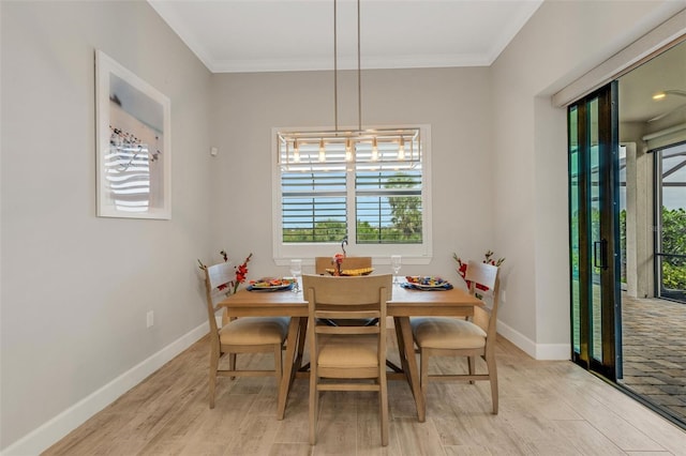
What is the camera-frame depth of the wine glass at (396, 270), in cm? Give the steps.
Opposite edges: (396, 254), (396, 283)
Real size across the view ≈ 21.4 cm
Apparent size = 283 - 254 = 29 px
Focal length ≈ 360 px
Depth = focal length × real size / apparent size = 360 × 21.4 / 29 = 265.7 cm
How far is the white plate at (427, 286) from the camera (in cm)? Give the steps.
Opposite edges: (413, 287), (450, 286)
Real size across the view ≈ 25.2 cm
Apparent size = √((450 - 413)² + (287 - 286)²) = 37 px
Depth = focal length × real size / apparent size = 360 × 25.2 / 37 = 245.2 cm
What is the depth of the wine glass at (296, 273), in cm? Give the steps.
Opposite edges: (296, 259), (296, 291)
Real size across the view ≈ 22.7 cm
Apparent size = 291 - 259 = 32 px
Depth = focal length × real size / apparent size = 360 × 22.7 / 32 = 255.4 cm
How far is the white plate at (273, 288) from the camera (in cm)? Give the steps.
Opposite edges: (247, 288), (293, 287)
Real size across the view ≈ 31.6 cm
Apparent size = √((293 - 247)² + (288 - 287)²) = 46 px
Depth = focal length × real size / apparent size = 360 × 31.6 / 46 = 247.3 cm
